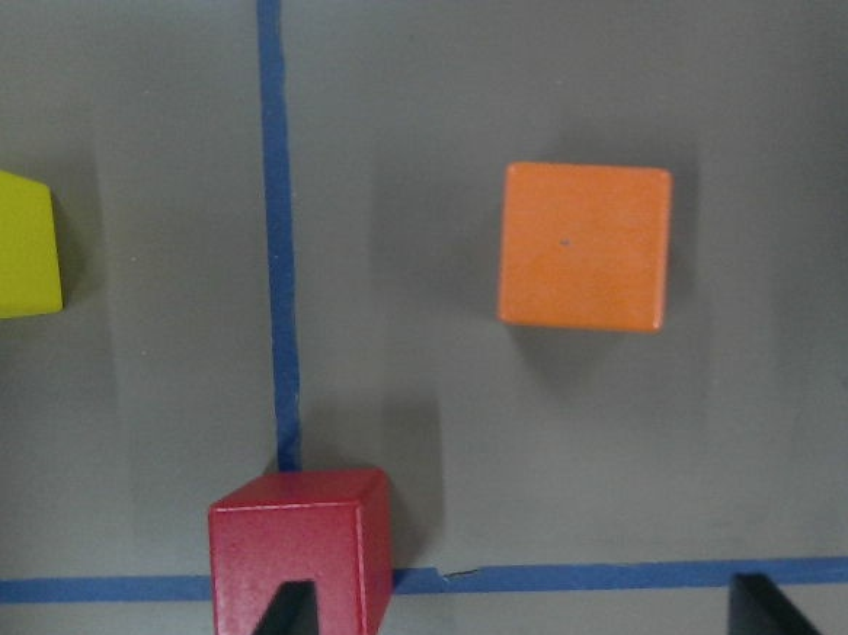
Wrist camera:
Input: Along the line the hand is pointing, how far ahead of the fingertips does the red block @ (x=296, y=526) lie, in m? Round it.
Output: around 0.05 m
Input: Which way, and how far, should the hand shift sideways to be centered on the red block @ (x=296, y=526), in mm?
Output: left 66 mm
